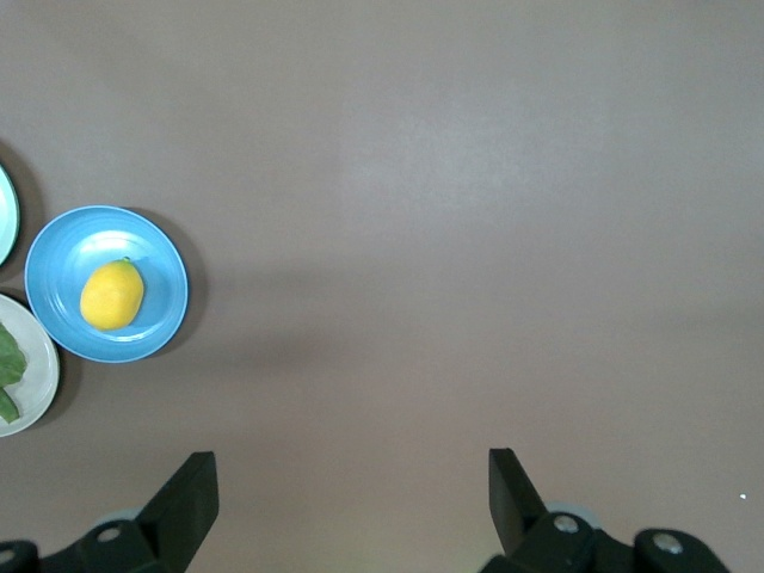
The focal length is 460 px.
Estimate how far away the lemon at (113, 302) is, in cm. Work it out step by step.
Actual size ≈ 7.5 cm
Edge pixels: (101, 266), (121, 326)
Size in pixels = √((121 - 101)² + (326 - 266)²) = 63 px
Distance from the camera = focal length · actual size / size in pixels = 460 · 7.5 / 63 = 54.8 cm
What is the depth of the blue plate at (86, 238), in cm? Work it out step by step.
Actual size ≈ 19.5 cm
Edge pixels: (26, 284), (188, 284)
Size in pixels = 188 - 26 = 162 px
Distance from the camera = focal length · actual size / size in pixels = 460 · 19.5 / 162 = 55.4 cm
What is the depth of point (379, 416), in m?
0.638
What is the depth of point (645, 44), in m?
0.561
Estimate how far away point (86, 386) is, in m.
0.623
